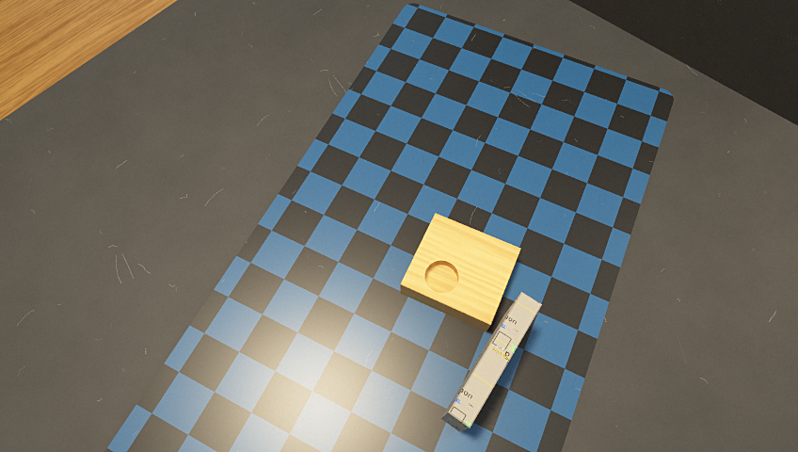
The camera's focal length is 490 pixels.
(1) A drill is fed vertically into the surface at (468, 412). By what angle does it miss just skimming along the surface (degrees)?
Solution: 90
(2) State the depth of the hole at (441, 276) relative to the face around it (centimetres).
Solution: 0.9
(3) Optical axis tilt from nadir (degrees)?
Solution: 25
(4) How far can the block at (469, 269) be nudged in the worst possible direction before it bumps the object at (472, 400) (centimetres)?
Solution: 0.5
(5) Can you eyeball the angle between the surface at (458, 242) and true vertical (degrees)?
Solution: 90
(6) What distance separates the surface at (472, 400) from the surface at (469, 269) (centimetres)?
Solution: 9.8
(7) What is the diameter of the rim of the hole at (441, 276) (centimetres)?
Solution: 2.4
